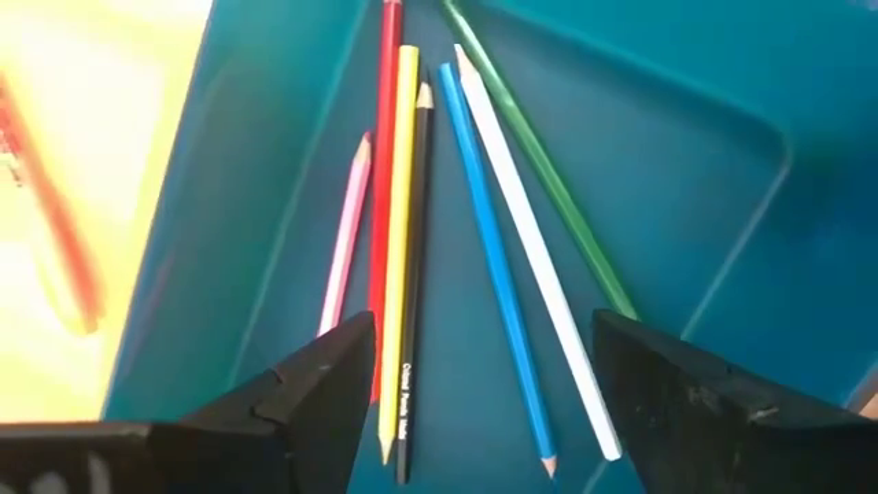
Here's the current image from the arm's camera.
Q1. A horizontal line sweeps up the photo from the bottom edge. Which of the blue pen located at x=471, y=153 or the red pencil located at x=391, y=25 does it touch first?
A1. The blue pen.

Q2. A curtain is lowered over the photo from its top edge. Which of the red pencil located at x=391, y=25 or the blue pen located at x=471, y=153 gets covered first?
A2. The red pencil.

